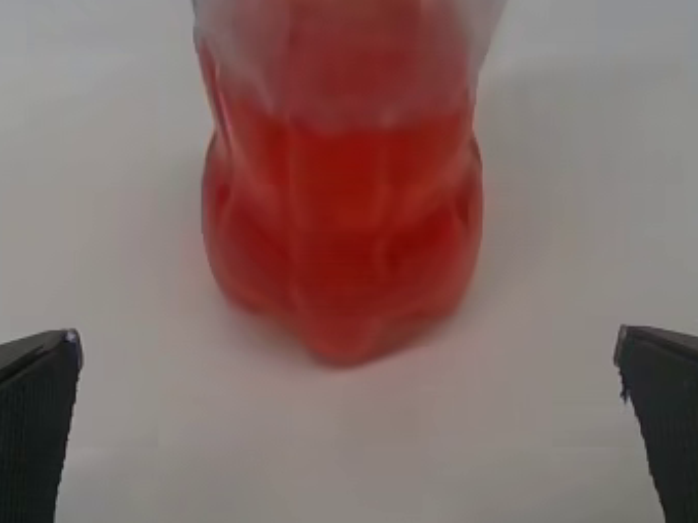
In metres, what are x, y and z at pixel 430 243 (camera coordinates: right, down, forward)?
(0.015, -0.003, 0.151)

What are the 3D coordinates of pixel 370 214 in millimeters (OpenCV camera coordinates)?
(4, -8, 141)

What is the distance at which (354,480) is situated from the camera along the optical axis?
0.504 ft

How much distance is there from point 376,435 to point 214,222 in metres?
0.053

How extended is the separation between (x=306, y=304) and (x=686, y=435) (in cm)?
7.7

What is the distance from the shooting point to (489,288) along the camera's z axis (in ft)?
0.600

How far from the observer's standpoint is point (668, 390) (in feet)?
0.310

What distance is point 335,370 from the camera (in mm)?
171

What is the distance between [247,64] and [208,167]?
0.037m

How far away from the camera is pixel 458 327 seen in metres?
0.178

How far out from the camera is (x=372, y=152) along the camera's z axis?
0.131 metres

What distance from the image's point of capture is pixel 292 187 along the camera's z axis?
0.136m

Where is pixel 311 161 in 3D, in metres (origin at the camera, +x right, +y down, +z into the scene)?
(-0.006, -0.016, 0.132)

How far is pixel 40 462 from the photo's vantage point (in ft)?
0.277

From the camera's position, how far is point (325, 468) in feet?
0.510

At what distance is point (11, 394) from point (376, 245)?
0.262 feet
